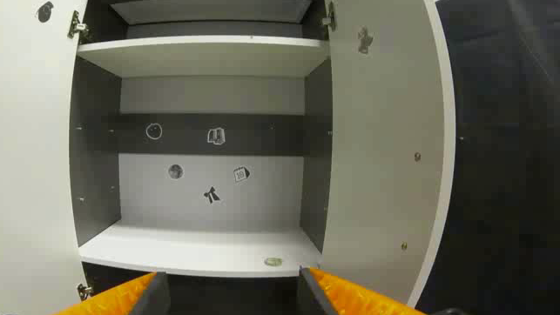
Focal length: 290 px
Q: Quick one: the spot at (x=244, y=270) nearer the lens than the spot at (x=418, y=130)?
A: No
Q: Quick one: the spot at (x=369, y=201) nearer the lens than the spot at (x=428, y=152)?
A: No
Q: Quick one: the spot at (x=75, y=83) nearer the lens than the spot at (x=396, y=285)?
A: No
Q: what is distance of the spot at (x=138, y=265) to the camera
Use centimetres. Leave out the unit.
A: 41.9
Q: Straight-line distance, the spot at (x=418, y=130) to the spot at (x=428, y=152), in centimetres? Leave out the unit.
A: 2.6
Q: Say how far the spot at (x=396, y=285) is from the spot at (x=244, y=270). Use centimetres. Leave out the unit.
A: 29.4
